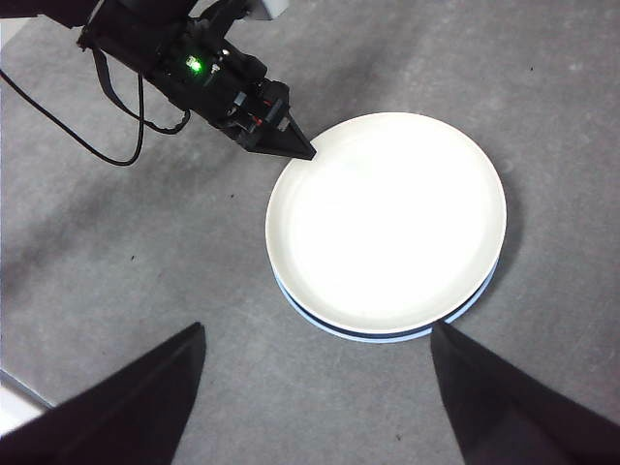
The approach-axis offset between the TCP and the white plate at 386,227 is 26.8cm.
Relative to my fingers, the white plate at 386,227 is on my right.
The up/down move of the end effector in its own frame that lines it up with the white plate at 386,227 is 6.8cm down.
